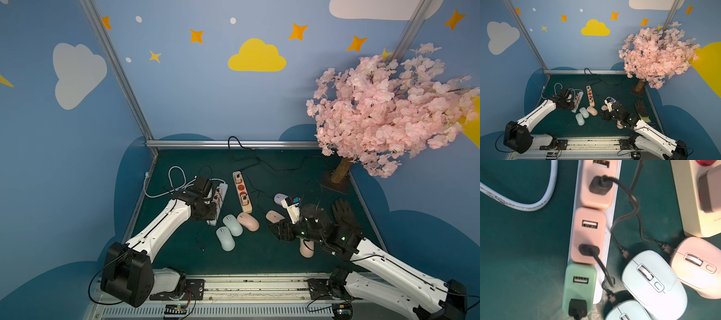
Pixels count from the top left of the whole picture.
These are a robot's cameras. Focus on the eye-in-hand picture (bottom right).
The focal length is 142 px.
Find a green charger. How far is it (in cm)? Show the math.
Position in the image: (579, 289)
Opposite edges: (563, 287), (595, 290)
Span in pixels = sqrt((595 - 563)^2 + (290 - 287)^2) = 32 px
Physical span: about 2.6 cm
Depth = focal length * physical span / span in pixels = 142 * 2.6 / 32 = 11.5 cm
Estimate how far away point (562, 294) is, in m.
0.191
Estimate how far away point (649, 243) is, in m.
0.196
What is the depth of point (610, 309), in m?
0.203
